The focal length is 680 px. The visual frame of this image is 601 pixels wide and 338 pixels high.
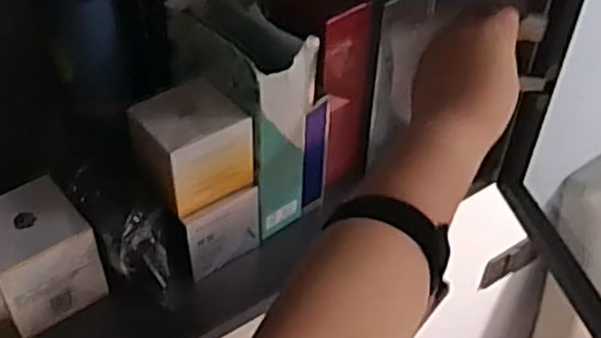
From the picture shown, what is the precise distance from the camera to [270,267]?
597 mm

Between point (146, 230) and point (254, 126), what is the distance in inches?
4.29

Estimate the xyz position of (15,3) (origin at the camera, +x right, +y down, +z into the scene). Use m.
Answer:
(-0.241, -0.141, 0.548)

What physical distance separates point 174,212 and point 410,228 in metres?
0.175

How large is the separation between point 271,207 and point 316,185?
0.054 metres

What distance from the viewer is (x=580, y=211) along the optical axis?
1.623m

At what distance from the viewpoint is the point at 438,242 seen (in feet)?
1.389

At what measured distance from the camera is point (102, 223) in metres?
0.482

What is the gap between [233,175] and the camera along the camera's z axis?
51.3cm

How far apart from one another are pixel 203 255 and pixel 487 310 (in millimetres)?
1468

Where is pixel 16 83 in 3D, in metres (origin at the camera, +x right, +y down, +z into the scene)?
(-0.244, -0.074, 0.555)

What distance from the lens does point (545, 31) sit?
21.94 inches

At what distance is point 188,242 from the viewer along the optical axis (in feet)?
1.682

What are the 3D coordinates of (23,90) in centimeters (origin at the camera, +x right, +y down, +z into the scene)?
(-24.0, -6.8, 55.8)

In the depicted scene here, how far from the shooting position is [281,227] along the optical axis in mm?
586

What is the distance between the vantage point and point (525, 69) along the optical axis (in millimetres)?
572

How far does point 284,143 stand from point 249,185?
1.66 inches
